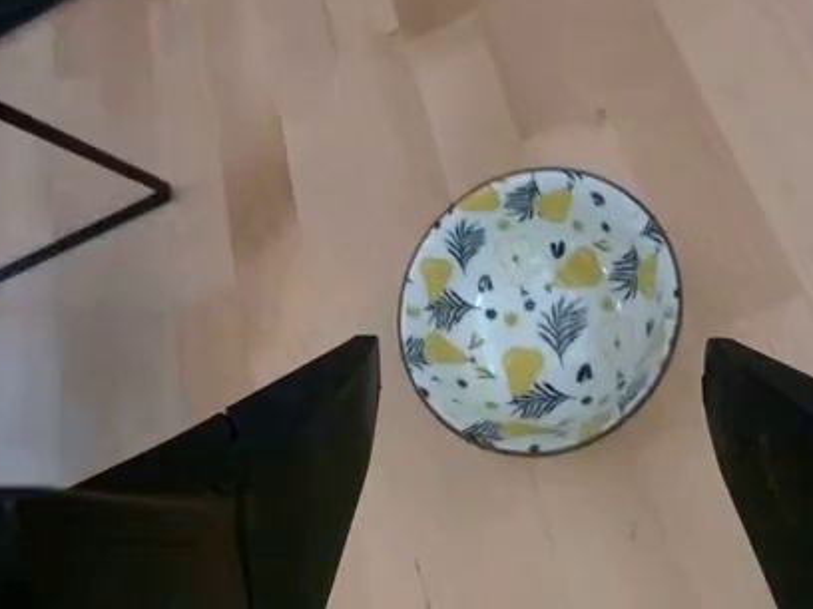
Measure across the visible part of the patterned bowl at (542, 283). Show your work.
Real span ~ 11.9 cm
Edges: (540, 170), (540, 452)
Apparent span = 452 - 170 = 282 px
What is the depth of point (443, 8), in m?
0.404
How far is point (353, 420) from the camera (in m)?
0.091
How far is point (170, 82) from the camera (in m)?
0.465
